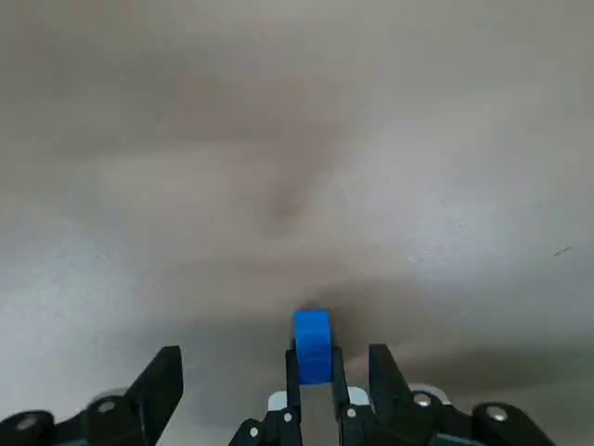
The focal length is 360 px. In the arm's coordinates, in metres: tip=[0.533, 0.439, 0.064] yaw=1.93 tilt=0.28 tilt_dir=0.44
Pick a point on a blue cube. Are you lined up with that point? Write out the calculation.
Blue cube: at (314, 335)
Where the gripper would land: (281, 280)
Offset right in the image ≈ 0.018 m
Offset up in the image ≈ -0.015 m
Image right, in the arm's axes = (cos(yaw), sin(yaw)) = (cos(1.93), sin(1.93)) = (-0.352, 0.936)
Image up, in the arm's axes = (-sin(yaw), cos(yaw)) = (-0.936, -0.352)
Move = offset right × image right + offset up × image up = 0.018 × (-0.352, 0.936) + (-0.015) × (-0.936, -0.352) = (0.008, 0.022) m
Goal = tip + move = (0.533, 0.439) + (0.008, 0.022) = (0.541, 0.461) m
Length of the move = √(0.008² + 0.022²) = 0.023 m
Lined up (within 0.02 m)? 0.023 ≥ 0.02, so no
